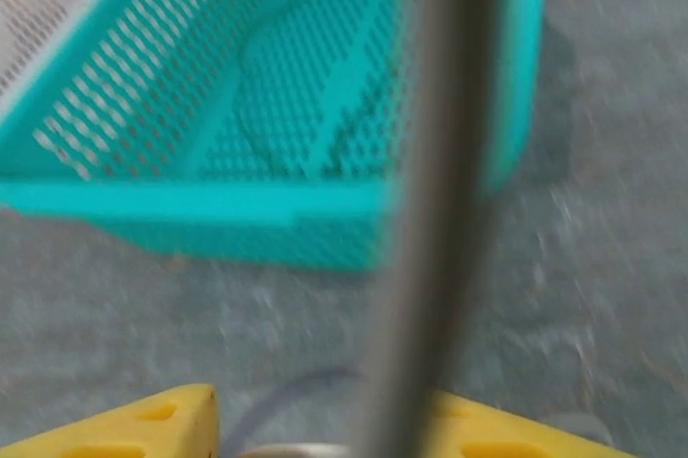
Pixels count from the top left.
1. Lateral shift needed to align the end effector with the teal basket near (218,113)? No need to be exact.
Something like 6 centimetres to the left.
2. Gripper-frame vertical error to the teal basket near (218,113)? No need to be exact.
Go 4 centimetres down.
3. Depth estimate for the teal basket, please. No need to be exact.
The teal basket sits about 39 centimetres away.
